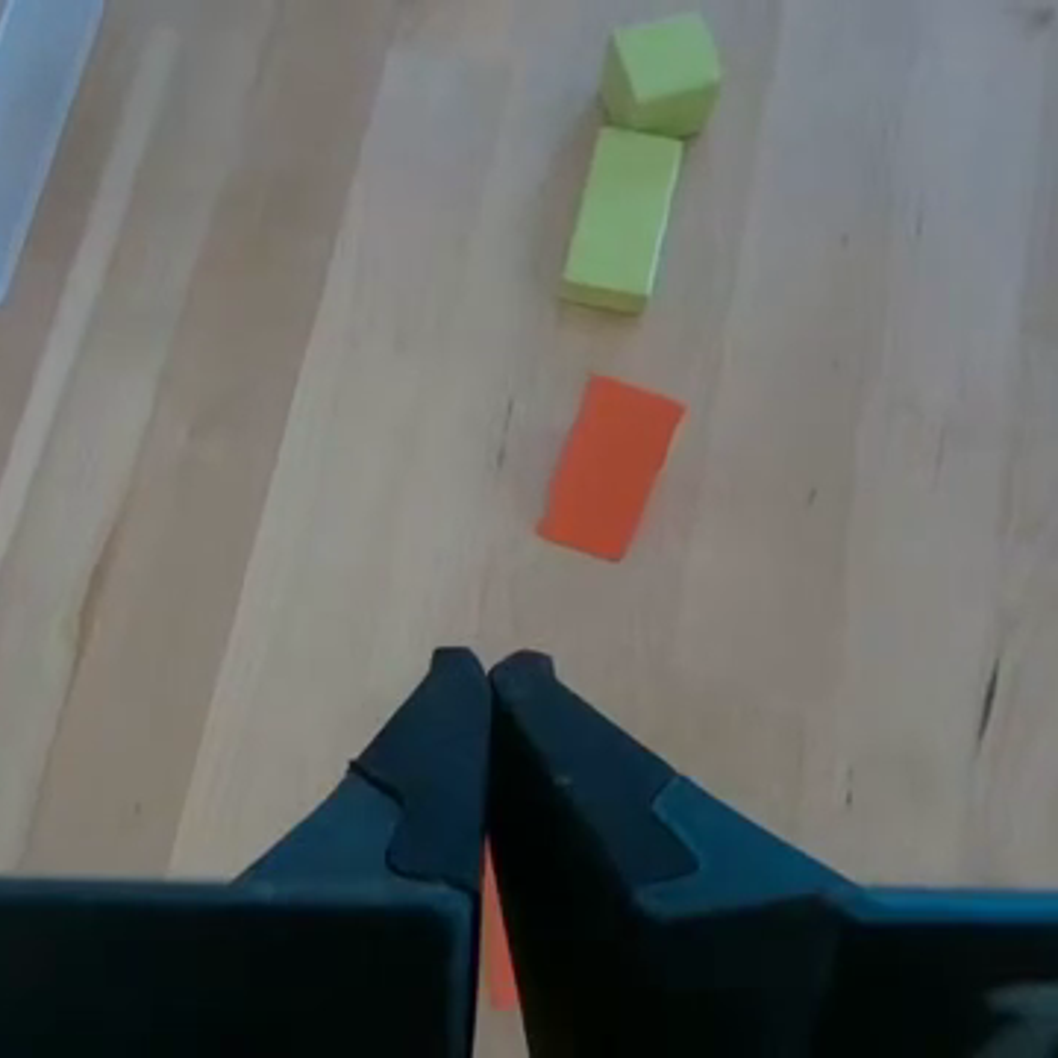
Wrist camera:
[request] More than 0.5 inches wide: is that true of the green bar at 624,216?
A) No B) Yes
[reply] B) Yes
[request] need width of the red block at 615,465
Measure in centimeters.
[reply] 3.1 centimeters.
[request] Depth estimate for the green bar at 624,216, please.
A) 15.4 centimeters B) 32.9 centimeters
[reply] B) 32.9 centimeters
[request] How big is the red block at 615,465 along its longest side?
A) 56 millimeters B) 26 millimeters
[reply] A) 56 millimeters
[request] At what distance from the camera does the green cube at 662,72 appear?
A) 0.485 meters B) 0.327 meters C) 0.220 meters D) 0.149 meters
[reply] B) 0.327 meters
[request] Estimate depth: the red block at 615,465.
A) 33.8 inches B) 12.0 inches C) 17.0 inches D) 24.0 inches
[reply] B) 12.0 inches
